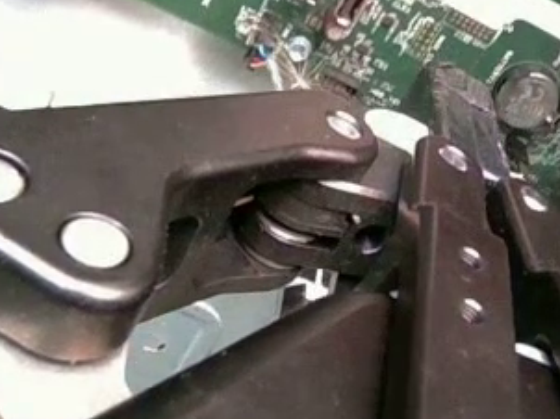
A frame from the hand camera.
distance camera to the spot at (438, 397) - 7cm
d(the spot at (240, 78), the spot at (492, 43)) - 9cm
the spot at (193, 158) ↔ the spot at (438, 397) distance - 4cm
